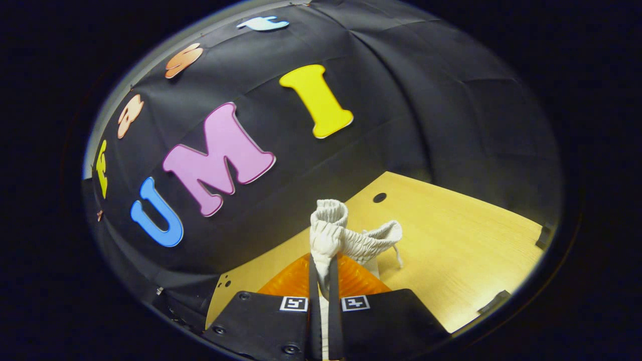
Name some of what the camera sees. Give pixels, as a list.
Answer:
- dark block (542, 235)
- table (451, 240)
- gathered elastic waist (331, 228)

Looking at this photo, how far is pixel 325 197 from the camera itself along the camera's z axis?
1.991ft
